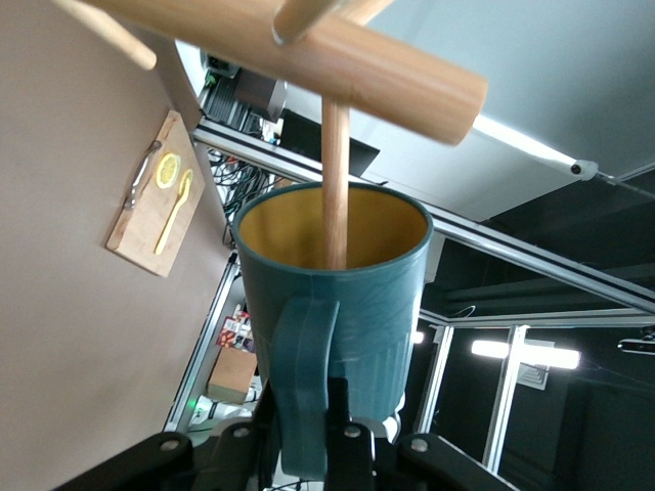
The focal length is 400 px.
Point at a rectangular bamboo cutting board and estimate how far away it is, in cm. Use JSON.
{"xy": [139, 225], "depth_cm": 62.9}
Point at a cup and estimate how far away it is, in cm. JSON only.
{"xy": [342, 324], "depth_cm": 13.5}
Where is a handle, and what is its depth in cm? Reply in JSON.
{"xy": [308, 319], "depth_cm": 12.6}
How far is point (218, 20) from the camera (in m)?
0.115
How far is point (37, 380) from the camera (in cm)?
50.9
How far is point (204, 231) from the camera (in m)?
1.182
